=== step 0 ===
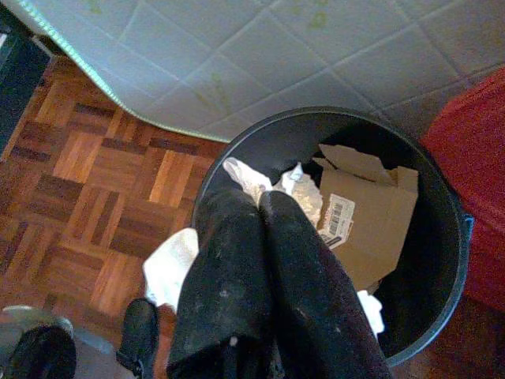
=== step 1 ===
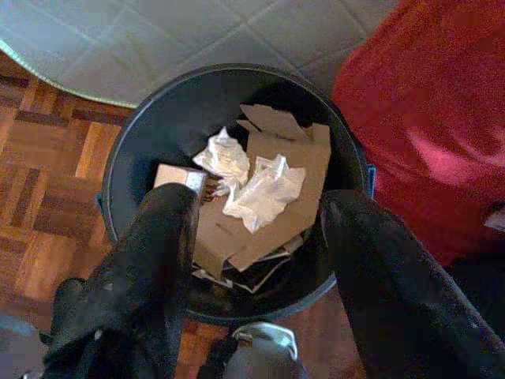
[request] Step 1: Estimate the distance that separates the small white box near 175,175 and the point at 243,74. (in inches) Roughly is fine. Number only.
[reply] 6
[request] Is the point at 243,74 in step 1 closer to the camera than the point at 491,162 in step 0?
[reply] No
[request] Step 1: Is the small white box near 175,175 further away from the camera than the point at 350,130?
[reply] Yes
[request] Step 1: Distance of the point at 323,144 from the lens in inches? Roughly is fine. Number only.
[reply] 15
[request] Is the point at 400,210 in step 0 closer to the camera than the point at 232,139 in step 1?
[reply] Yes
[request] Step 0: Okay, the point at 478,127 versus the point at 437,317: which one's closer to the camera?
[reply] point at 478,127
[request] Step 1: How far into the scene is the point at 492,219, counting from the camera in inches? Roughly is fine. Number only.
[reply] 14
